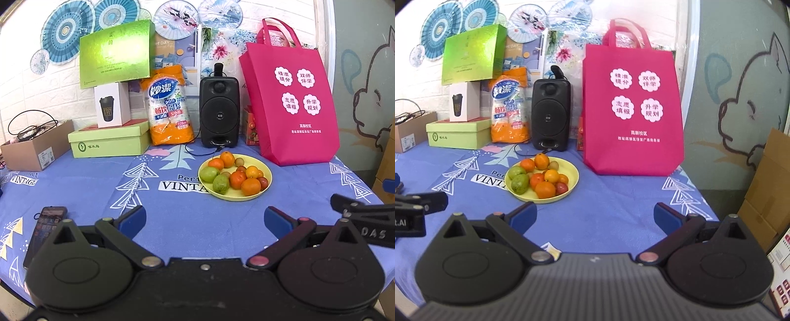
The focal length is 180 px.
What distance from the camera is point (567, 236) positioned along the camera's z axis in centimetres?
29.3

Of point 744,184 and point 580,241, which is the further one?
point 744,184

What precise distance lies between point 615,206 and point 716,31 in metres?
0.815

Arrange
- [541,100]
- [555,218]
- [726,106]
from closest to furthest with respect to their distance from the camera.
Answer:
[555,218]
[541,100]
[726,106]

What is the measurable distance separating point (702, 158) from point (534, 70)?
812 millimetres

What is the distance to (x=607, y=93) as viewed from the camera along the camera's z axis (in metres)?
0.504

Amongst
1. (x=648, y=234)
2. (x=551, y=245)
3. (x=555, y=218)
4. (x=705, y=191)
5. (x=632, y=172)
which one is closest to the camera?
(x=551, y=245)

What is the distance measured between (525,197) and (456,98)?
492 millimetres

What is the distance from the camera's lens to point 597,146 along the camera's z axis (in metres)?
0.475

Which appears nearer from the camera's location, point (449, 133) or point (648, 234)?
point (648, 234)

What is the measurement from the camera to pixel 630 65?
524 millimetres

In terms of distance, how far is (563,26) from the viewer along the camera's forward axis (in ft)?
1.759

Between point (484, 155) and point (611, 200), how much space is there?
0.429 meters

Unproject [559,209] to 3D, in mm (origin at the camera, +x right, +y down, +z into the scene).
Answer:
(-70, 104, 360)

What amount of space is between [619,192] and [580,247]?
19.2cm

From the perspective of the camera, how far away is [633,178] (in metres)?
0.489

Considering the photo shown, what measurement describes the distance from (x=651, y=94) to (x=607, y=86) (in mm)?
137

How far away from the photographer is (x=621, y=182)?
469 mm

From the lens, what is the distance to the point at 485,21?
0.489 meters

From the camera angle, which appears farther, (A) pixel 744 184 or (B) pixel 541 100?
(A) pixel 744 184

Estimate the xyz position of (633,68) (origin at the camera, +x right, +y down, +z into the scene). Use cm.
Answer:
(12.4, -28.3, 52.4)

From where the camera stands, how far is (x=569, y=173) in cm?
47.5

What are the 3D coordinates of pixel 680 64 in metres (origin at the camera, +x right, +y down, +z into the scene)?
(0.336, -0.364, 0.588)
